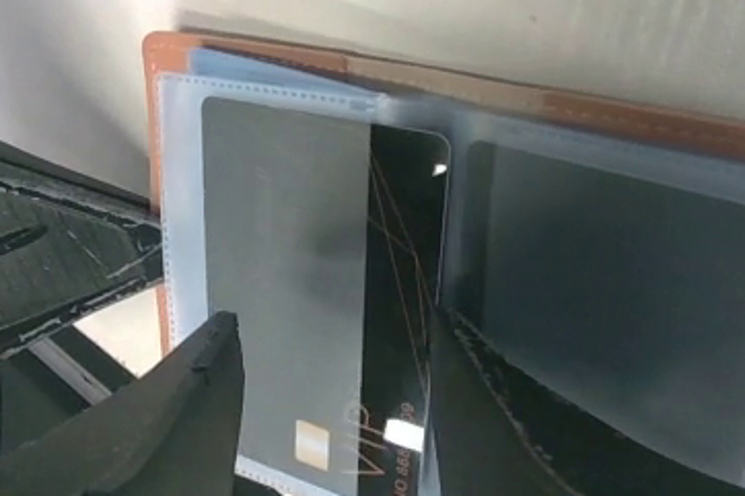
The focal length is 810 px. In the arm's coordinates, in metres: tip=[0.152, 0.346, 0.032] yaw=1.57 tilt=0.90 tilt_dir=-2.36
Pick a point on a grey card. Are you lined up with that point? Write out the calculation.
Grey card: pixel (280, 243)
Spot straight below the gripper: (369, 313)
Gap right in the picture ≈ -0.025 m
Gap up in the picture ≈ 0.008 m
Picture right, in the arm's axes = (cos(yaw), sin(yaw)) = (cos(1.57), sin(1.57)) = (0.001, 1.000)
Picture up, in the arm's axes = (-sin(yaw), cos(yaw)) = (-1.000, 0.001)
Move = gap right · picture right + gap up · picture up = -0.025 · (0.001, 1.000) + 0.008 · (-1.000, 0.001) = (-0.008, -0.025) m
New position = tip + move = (0.152, 0.346) + (-0.008, -0.025) = (0.144, 0.321) m
Distance to move = √((-0.008)² + (-0.025)²) = 0.026 m
Lined up (within 0.02 m)? 0.026 ≥ 0.02, so no
